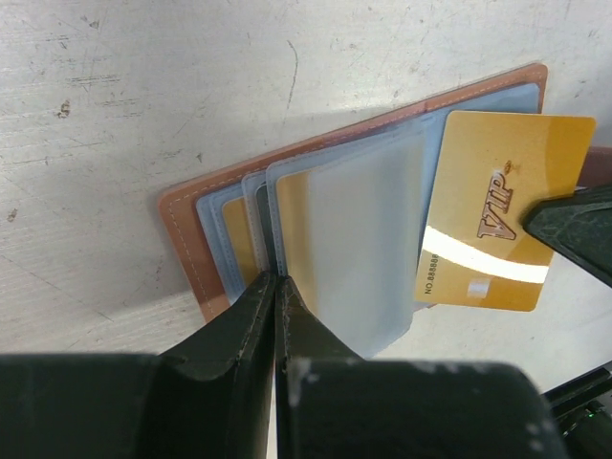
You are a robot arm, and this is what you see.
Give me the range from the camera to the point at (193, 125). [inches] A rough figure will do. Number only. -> 5
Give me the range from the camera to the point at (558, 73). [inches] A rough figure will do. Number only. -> 7
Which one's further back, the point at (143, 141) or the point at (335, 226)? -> point at (335, 226)
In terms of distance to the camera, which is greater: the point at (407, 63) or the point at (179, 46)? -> point at (407, 63)
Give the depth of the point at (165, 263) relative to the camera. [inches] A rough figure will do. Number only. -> 6
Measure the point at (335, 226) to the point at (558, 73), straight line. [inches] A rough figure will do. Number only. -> 5
